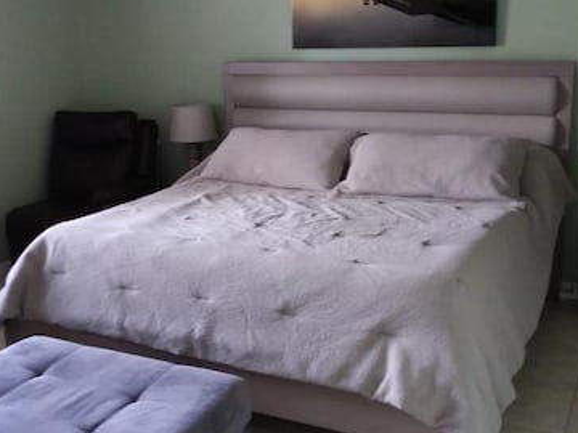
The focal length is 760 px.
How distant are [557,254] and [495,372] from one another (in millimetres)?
1664

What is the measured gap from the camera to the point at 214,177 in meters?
4.01

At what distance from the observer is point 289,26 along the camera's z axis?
426 centimetres

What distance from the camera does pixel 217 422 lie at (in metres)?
1.97

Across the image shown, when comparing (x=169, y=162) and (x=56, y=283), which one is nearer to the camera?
(x=56, y=283)

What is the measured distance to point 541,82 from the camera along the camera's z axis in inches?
147

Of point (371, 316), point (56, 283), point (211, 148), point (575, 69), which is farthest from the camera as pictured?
point (211, 148)

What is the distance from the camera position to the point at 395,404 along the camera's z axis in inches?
89.1

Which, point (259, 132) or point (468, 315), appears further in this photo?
point (259, 132)

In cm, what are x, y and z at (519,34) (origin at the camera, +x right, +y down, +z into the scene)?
(112, -89, 383)

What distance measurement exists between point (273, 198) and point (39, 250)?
1.14 meters

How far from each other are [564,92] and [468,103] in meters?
0.44

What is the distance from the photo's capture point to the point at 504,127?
3.84 m

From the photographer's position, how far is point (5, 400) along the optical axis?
1980mm

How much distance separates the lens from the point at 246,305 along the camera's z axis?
2.50 m

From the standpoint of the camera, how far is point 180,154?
4.78 m

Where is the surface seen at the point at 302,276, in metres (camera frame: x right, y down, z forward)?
(0.04, 0.19, 2.48)

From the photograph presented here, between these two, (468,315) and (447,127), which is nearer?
(468,315)

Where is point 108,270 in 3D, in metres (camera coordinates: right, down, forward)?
(-0.67, 0.20, 2.77)

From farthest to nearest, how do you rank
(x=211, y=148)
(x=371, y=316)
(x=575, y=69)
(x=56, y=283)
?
(x=211, y=148), (x=575, y=69), (x=56, y=283), (x=371, y=316)

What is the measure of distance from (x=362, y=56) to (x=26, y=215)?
2.04 meters

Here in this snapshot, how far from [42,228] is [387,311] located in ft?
7.94

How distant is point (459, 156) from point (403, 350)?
1495 millimetres
